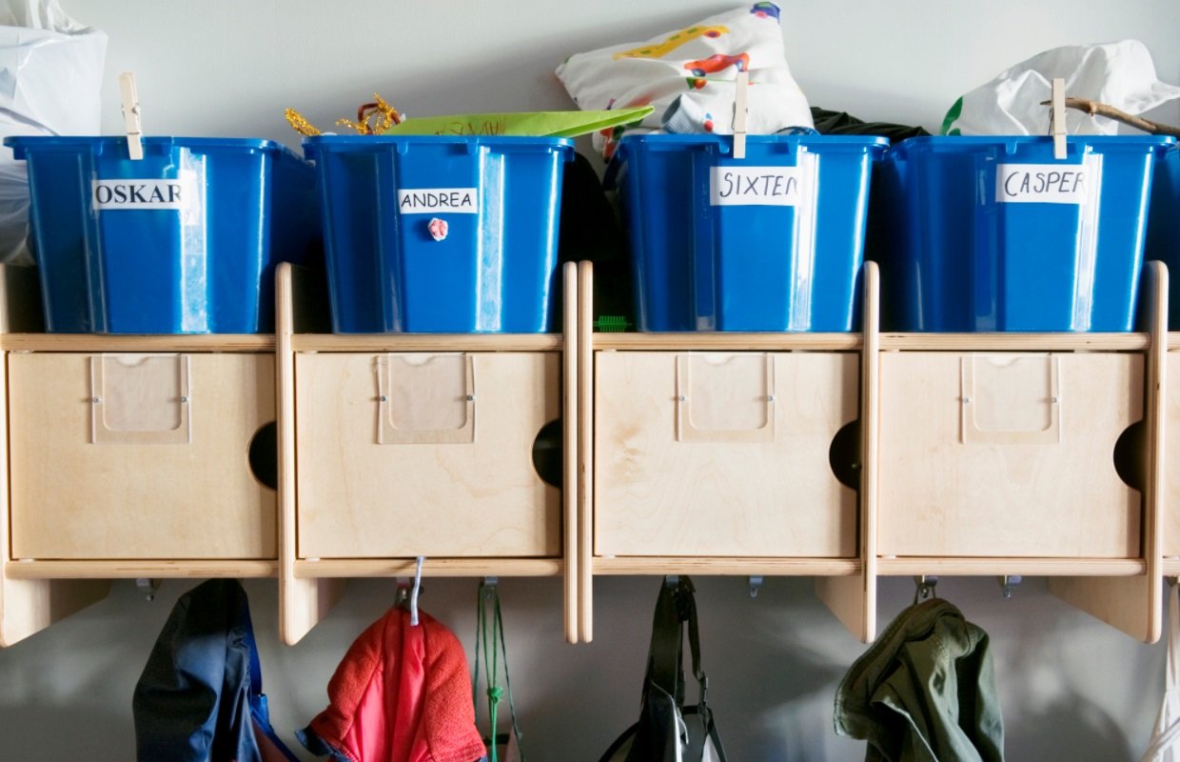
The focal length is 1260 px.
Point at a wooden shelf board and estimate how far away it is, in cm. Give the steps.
Pixel: (142, 570)
Opposite edges: (5, 570), (276, 567)
Apparent span = sqrt((276 - 5)^2 + (570 - 567)^2) = 271 px
Actual span ≈ 27.2 cm
Distance = focal length * actual span / apparent span = 1260 * 27.2 / 271 = 126.5 cm
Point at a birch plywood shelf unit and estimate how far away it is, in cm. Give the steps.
Pixel: (904, 447)
Opposite edges: (583, 451), (1178, 485)
Apparent span = sqrt((1178 - 583)^2 + (485 - 451)^2) = 596 px
Actual span ≈ 59.6 cm
Distance = focal length * actual span / apparent span = 1260 * 59.6 / 596 = 126.0 cm
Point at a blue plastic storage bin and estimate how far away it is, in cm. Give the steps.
Pixel: (1012, 232)
Opposite edges: (871, 245), (1145, 221)
Apparent span = sqrt((1145 - 871)^2 + (245 - 221)^2) = 275 px
Actual span ≈ 26.9 cm
Distance = focal length * actual span / apparent span = 1260 * 26.9 / 275 = 123.3 cm
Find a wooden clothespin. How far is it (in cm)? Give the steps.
Pixel: (740, 113)
Opposite edges: (738, 157), (742, 70)
Apparent span = sqrt((742 - 738)^2 + (157 - 70)^2) = 87 px
Actual span ≈ 8.4 cm
Distance = focal length * actual span / apparent span = 1260 * 8.4 / 87 = 121.7 cm
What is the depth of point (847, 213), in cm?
123.3
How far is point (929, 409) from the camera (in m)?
1.255
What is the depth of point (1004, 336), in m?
1.243
